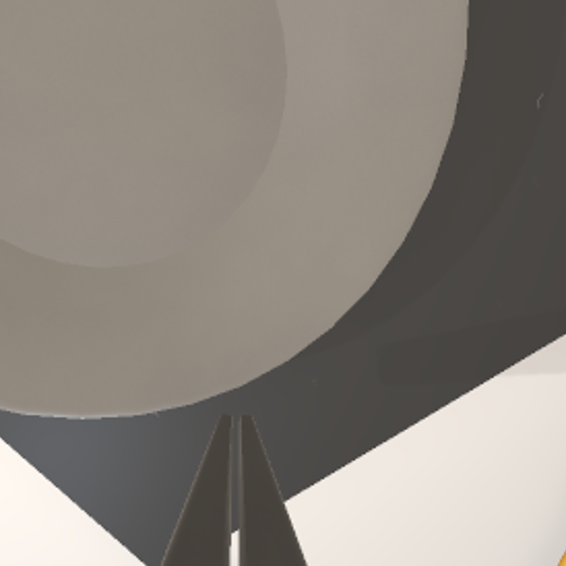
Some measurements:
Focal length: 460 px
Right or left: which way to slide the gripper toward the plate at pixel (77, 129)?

left

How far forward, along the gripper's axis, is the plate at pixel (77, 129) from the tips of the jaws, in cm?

1.3cm

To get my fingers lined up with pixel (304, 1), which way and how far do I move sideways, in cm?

right by 1.7cm

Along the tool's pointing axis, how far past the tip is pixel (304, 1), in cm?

1.5cm

